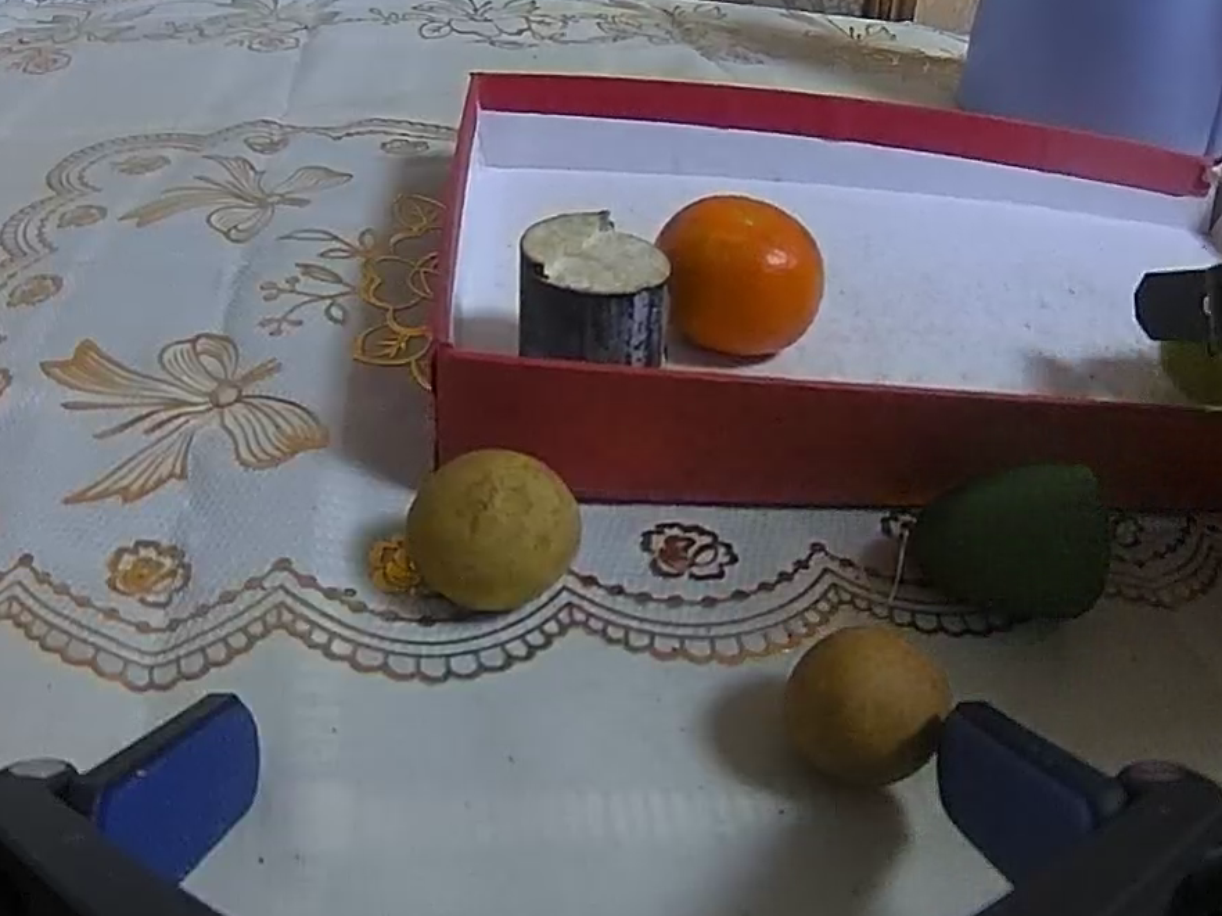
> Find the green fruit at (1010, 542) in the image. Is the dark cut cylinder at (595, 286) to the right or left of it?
left
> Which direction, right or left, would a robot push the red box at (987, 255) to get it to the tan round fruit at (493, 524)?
left
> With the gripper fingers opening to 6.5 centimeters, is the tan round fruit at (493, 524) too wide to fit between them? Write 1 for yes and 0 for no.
0
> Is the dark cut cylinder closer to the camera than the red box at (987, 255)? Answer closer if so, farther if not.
closer
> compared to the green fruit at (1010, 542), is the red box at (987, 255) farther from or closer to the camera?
farther
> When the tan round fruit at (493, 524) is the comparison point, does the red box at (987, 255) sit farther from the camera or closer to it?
farther
